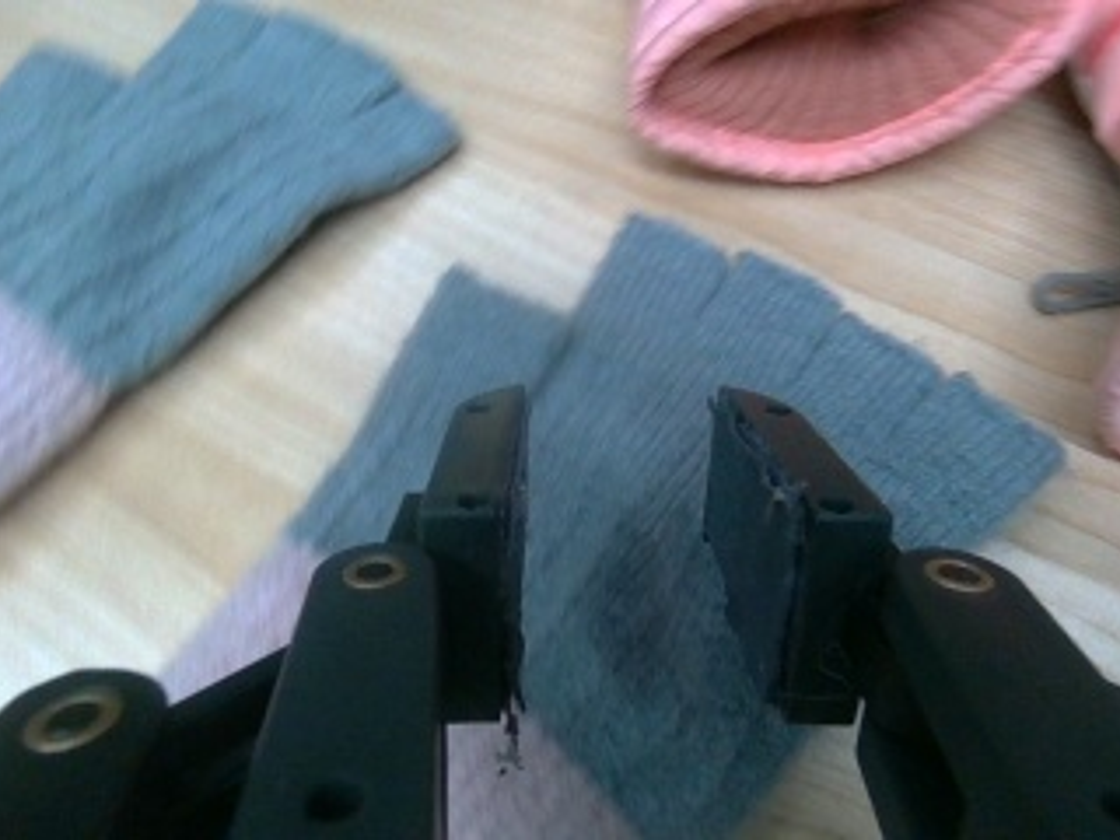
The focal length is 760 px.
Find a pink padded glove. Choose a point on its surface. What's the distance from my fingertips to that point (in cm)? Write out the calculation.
Where the fingertips would meet: pixel (604, 463), depth: about 11.2 cm
Pink padded glove: pixel (789, 89), depth: about 17.4 cm
Ahead = object depth - fingertip depth = 17.4 - 11.2 = 6.2 cm
Right of the fingertips: about 4.7 cm
Down from the fingertips: about -8.2 cm
Distance = sqrt(ahead^2 + right^2 + down^2) = sqrt(6.2^2 + 4.7^2 + (-8.2)^2) = 11.3 cm
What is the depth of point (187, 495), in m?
0.15
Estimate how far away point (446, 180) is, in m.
0.19
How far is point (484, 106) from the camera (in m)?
0.20
